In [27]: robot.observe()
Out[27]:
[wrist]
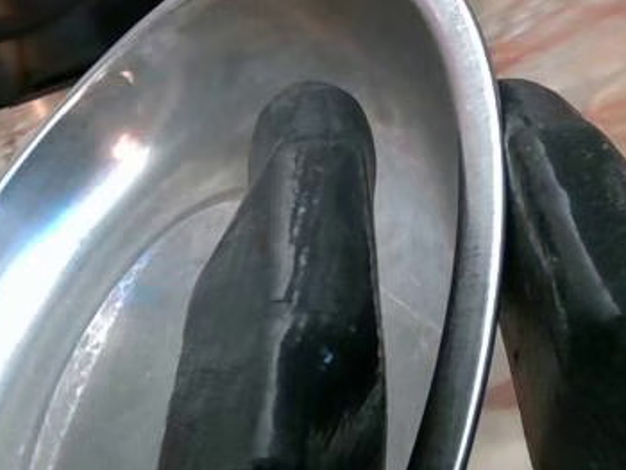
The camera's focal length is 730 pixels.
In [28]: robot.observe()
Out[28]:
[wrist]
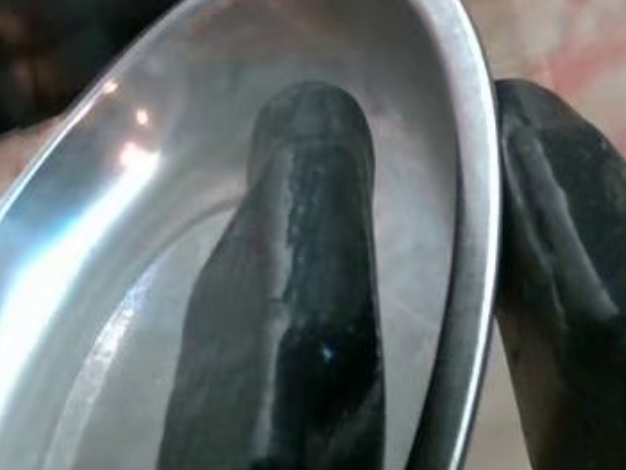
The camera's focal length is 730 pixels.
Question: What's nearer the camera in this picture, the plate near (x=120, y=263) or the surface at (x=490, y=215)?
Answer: surface at (x=490, y=215)

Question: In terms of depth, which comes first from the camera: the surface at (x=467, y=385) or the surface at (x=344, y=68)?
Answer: surface at (x=467, y=385)

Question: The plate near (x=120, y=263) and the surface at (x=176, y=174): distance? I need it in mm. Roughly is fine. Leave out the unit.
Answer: 31

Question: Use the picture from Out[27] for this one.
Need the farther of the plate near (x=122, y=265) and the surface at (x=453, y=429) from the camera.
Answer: plate near (x=122, y=265)

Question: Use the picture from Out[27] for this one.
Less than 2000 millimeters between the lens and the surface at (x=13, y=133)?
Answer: yes

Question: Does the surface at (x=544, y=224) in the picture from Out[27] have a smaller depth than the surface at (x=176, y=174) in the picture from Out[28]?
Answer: yes

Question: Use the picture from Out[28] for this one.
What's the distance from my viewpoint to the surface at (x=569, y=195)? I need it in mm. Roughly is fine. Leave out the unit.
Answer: 67

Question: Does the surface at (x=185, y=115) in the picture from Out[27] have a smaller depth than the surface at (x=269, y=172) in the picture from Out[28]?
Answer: no

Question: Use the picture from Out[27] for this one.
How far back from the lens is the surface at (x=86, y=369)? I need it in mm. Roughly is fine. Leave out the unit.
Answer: 201

